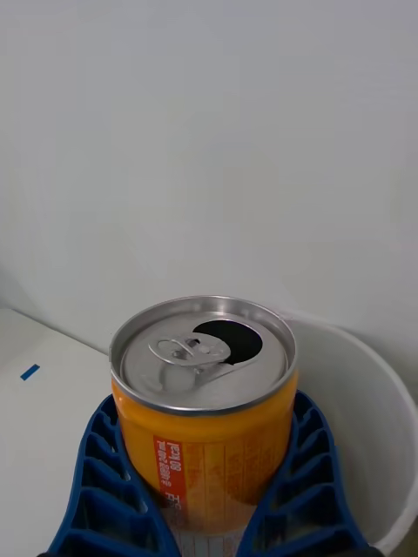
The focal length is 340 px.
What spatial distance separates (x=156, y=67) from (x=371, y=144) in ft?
0.586

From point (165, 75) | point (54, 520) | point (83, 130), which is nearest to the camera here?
point (165, 75)

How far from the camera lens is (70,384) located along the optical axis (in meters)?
0.605

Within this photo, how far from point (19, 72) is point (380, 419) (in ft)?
1.600

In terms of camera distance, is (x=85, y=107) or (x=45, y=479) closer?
(x=85, y=107)

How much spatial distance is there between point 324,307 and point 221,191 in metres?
0.139

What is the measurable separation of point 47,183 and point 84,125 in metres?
0.126

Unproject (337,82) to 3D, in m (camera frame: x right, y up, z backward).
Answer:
(0.083, 0.126, -0.213)

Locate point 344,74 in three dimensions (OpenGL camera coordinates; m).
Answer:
(0.086, 0.128, -0.209)

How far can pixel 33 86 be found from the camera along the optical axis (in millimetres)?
366

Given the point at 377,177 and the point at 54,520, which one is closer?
the point at 377,177

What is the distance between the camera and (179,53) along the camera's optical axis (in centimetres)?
25.9

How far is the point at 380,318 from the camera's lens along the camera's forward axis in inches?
11.16

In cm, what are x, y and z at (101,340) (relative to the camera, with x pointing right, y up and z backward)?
(-19.3, -11.1, -63.4)

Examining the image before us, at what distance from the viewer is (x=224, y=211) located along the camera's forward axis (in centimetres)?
31.1

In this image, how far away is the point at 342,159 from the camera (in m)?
0.234

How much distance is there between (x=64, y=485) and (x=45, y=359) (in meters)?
0.270

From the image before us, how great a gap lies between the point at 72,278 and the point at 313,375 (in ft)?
1.292

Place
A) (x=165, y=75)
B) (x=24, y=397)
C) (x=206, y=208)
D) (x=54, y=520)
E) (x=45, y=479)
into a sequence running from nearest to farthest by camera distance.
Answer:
(x=165, y=75), (x=206, y=208), (x=54, y=520), (x=45, y=479), (x=24, y=397)

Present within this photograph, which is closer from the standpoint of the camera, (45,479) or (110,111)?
(110,111)

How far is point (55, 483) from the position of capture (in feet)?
1.532

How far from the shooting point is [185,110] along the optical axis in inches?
10.98

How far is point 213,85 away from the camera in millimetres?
256
